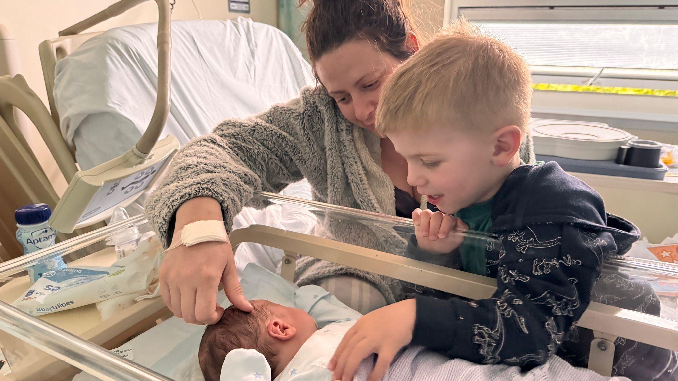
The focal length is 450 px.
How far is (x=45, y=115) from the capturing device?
127 centimetres

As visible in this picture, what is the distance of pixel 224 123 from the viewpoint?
1.05 metres

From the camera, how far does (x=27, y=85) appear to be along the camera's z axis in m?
1.25

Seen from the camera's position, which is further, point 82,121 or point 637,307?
point 82,121

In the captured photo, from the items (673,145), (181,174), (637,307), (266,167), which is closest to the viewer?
(637,307)

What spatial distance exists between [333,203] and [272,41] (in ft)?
4.87

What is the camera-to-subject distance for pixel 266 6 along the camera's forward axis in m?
2.62

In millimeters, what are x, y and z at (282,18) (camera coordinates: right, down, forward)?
(-341, -1040, 2691)

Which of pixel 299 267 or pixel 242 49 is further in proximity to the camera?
pixel 242 49

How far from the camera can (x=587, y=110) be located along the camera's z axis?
2391 millimetres

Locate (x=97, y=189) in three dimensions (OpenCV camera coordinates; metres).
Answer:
(-0.45, 0.00, 0.84)

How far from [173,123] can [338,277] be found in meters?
1.04

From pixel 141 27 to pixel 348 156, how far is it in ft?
3.51

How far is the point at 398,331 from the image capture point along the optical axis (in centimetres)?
62

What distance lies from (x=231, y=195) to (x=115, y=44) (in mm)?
938

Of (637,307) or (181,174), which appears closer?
(637,307)

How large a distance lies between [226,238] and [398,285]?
1.05 ft

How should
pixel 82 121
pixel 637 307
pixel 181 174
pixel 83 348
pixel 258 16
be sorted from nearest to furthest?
pixel 83 348
pixel 637 307
pixel 181 174
pixel 82 121
pixel 258 16

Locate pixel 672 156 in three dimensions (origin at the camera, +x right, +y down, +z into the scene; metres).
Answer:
(1.32, -0.13, 1.76)

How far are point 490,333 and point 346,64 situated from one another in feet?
2.03

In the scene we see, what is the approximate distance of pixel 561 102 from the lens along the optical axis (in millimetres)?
2461

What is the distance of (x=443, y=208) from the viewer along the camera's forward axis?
0.78 metres

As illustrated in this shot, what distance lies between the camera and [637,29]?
2297mm
